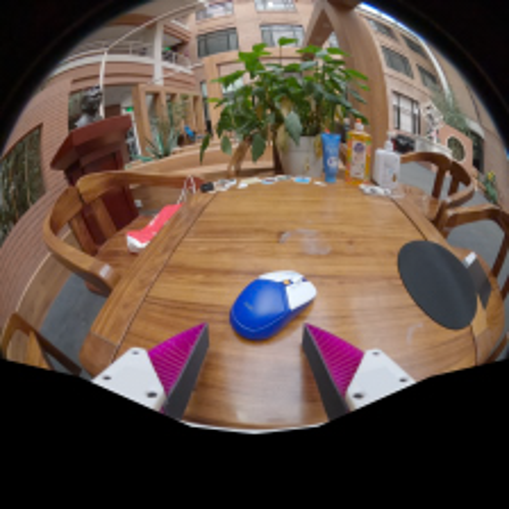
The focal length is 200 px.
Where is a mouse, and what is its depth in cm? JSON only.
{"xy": [271, 301], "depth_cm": 20.4}
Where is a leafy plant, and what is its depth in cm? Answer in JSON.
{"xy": [280, 103], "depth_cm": 76.2}
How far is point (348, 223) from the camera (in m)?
0.371
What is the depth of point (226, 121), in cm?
92.5
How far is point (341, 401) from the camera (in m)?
0.063
